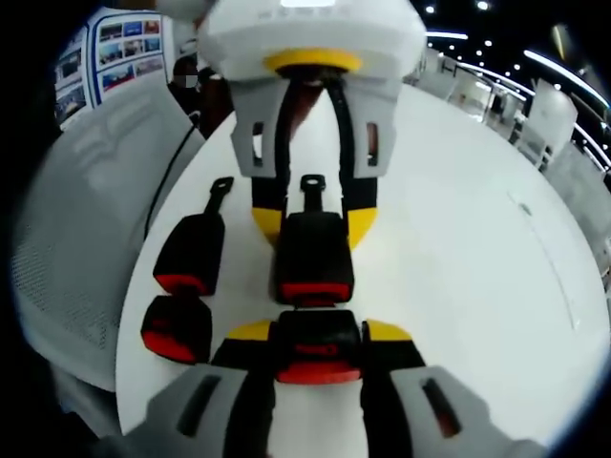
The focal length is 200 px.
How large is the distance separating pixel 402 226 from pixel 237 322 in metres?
0.173

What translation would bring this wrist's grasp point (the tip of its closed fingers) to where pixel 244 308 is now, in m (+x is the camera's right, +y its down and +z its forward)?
(-0.054, -0.006, 0.013)

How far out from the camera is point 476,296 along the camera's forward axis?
13.6 centimetres

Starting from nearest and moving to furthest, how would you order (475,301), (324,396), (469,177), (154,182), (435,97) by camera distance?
(324,396) → (475,301) → (154,182) → (469,177) → (435,97)

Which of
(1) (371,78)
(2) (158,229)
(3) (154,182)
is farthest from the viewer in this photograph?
(3) (154,182)

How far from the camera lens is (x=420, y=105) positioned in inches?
24.24

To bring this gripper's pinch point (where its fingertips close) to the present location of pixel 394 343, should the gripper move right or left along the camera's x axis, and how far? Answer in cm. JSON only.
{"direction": "right", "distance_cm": 3.4}

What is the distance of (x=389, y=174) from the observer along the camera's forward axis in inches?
9.84

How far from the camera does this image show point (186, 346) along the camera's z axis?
0.302 feet

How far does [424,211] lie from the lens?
20.5cm

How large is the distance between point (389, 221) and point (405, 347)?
0.462ft

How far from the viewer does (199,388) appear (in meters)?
0.044

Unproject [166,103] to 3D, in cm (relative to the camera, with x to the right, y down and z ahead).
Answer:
(-26.7, -24.0, 23.8)

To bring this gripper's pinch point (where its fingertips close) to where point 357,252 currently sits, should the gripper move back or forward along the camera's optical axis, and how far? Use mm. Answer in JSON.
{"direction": "forward", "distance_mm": 45}

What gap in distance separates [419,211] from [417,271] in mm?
81

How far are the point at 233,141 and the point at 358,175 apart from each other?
0.078 meters

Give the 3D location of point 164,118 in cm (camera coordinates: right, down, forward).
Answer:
(-26.2, -20.6, 24.3)

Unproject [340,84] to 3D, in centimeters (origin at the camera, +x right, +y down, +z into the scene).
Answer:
(1.5, -7.8, 8.4)

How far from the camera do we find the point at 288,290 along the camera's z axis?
0.123 m

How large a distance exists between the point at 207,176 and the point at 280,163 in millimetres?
189

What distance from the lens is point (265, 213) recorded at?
0.135m

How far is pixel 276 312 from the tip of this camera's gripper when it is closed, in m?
0.032

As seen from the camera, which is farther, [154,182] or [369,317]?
[154,182]

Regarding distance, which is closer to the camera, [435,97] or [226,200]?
[226,200]

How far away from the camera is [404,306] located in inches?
5.43

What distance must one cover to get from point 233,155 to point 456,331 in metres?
0.359

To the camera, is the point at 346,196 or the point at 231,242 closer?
the point at 346,196
